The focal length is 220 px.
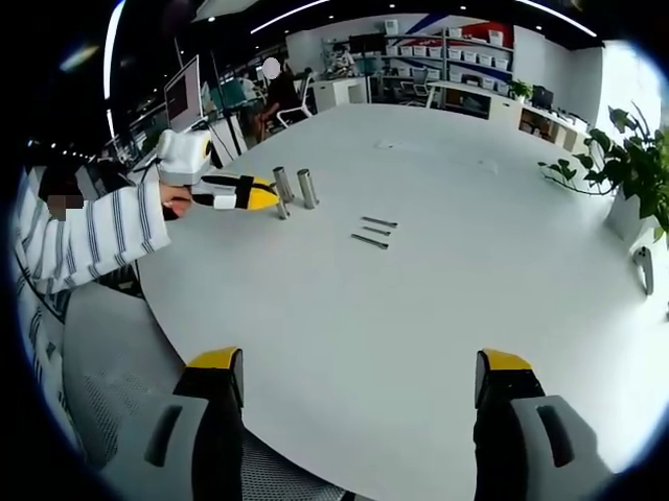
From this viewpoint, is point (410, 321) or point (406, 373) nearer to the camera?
point (406, 373)

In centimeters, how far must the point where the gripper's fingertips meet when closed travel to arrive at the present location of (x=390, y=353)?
8.0

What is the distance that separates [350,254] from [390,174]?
0.691 ft

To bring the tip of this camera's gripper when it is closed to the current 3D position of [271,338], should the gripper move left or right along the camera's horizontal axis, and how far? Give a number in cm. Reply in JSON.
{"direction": "left", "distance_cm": 8.6}

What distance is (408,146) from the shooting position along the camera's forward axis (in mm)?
491

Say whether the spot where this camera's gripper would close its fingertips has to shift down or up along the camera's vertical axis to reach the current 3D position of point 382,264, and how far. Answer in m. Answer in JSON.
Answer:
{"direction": "up", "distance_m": 0.051}

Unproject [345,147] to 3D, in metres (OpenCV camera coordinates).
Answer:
(-0.008, -0.277, 0.520)

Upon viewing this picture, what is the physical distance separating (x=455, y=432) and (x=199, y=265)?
0.402 m

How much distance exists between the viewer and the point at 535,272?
21.8cm

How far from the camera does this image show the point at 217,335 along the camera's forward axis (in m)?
0.219

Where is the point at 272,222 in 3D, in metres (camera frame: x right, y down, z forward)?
(-0.124, -0.054, 0.343)

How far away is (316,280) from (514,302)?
0.784 ft

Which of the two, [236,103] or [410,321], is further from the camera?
[236,103]

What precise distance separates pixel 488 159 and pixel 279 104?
2.296 meters

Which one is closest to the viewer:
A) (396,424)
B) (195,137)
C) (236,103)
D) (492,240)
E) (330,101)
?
(396,424)

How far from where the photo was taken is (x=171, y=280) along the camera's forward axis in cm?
29.0

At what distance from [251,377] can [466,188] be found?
43.3 cm

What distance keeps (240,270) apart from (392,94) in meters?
5.169

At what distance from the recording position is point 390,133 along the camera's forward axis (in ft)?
1.879

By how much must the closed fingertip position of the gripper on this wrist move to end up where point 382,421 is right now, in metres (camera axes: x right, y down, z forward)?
(0.025, 0.080, 0.024)

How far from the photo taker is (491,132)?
588 mm

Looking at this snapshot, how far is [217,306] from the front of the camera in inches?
9.74

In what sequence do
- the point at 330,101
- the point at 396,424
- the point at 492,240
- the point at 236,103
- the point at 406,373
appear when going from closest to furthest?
the point at 396,424 < the point at 406,373 < the point at 492,240 < the point at 236,103 < the point at 330,101

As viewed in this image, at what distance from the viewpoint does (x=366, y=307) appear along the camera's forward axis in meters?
0.228

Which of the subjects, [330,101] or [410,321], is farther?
[330,101]

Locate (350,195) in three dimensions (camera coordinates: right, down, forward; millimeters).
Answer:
(4, -102, 365)

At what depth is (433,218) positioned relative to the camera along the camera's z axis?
0.306 metres
